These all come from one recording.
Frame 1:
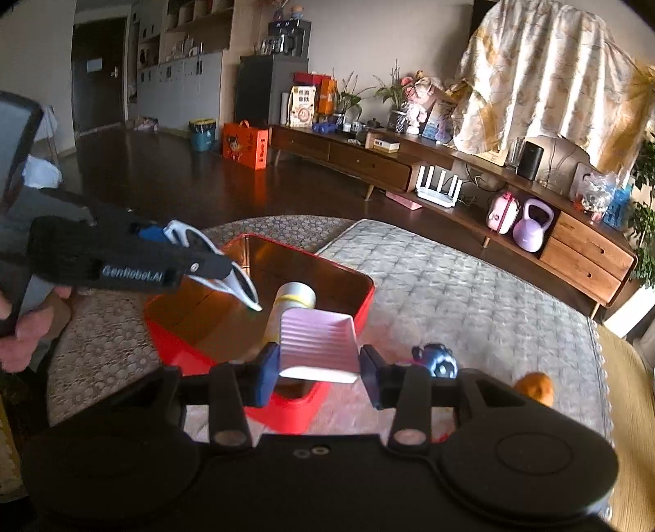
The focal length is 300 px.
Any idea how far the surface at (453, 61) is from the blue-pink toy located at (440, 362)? About 1.896 m.
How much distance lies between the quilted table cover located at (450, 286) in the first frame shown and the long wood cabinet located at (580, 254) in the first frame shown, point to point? About 1.266 m.
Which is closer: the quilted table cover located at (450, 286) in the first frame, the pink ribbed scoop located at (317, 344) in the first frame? The pink ribbed scoop.
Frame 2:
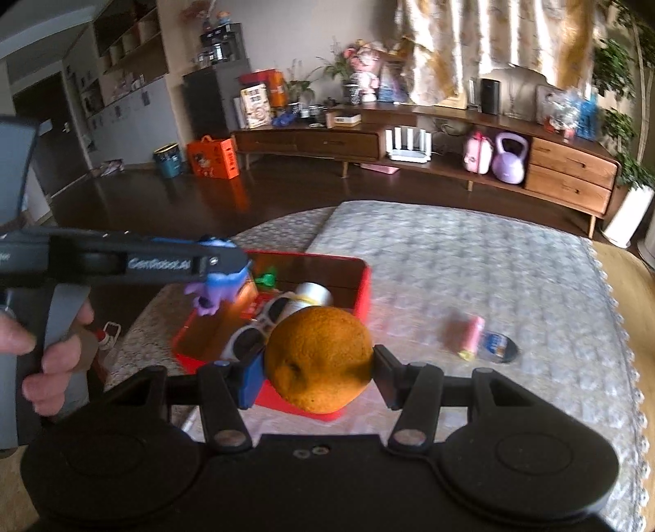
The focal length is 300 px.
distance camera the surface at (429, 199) About 1.590 m.
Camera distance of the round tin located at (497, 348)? About 0.294 m.
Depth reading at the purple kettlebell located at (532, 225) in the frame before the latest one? About 1.257 m.
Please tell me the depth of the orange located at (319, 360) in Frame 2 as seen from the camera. About 0.110 m.
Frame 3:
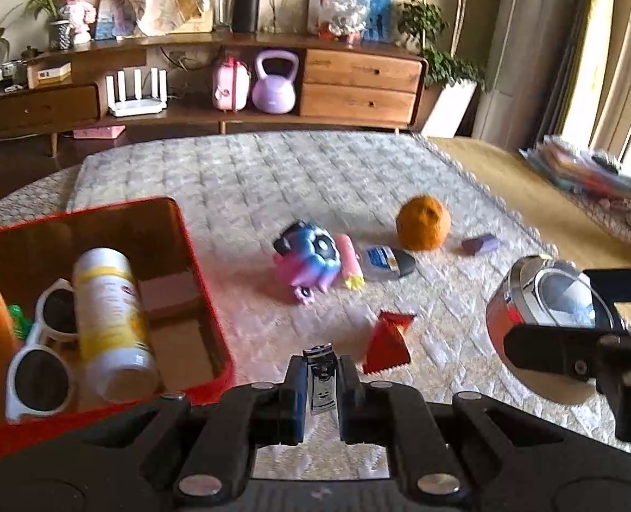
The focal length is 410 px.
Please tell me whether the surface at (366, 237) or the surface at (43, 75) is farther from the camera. The surface at (43, 75).
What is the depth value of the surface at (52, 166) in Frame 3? About 1.451 m.
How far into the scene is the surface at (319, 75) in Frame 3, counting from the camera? About 1.515 m.
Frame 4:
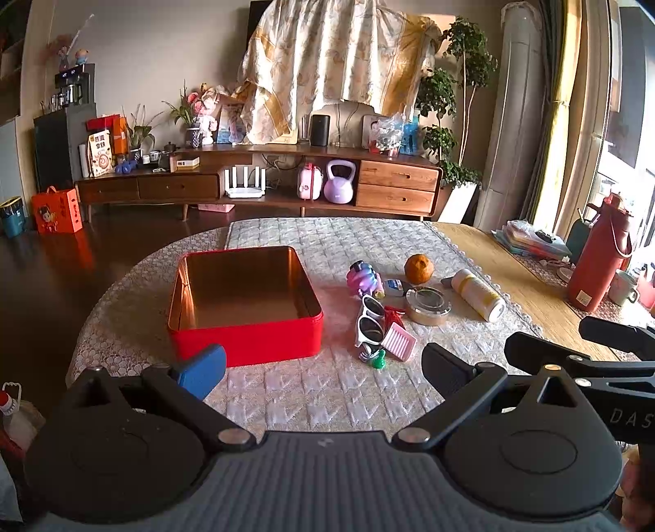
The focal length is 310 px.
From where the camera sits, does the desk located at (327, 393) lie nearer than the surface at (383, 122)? Yes.
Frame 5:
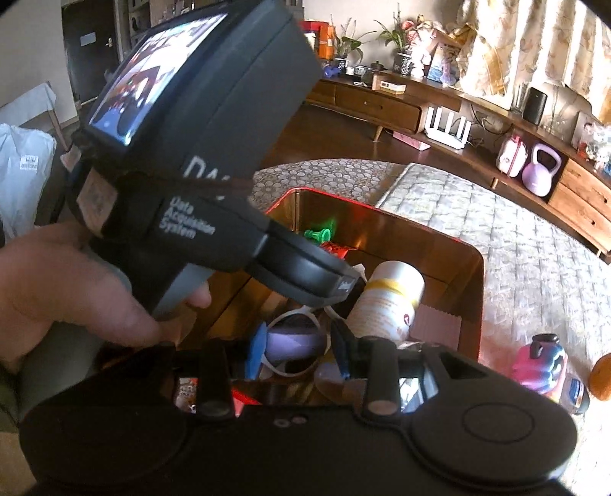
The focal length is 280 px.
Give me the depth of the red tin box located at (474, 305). About 0.182 m.
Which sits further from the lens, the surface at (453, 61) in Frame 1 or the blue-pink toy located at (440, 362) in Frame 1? The surface at (453, 61) in Frame 1.
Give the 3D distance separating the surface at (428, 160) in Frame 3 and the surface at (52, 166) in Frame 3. About 1.577 m.
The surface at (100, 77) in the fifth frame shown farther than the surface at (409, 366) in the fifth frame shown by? About 3.157 m.
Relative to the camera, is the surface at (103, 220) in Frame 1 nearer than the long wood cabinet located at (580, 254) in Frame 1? Yes.
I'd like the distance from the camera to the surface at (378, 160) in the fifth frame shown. About 1.489 m.
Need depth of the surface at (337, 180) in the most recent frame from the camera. About 0.393 m.
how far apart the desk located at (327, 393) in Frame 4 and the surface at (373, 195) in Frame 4 About 1.620 m.
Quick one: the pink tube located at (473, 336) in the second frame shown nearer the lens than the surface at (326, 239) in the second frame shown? Yes.
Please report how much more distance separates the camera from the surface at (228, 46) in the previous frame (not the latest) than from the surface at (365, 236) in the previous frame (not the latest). About 0.846 m.
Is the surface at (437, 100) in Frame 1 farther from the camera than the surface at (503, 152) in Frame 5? Yes.
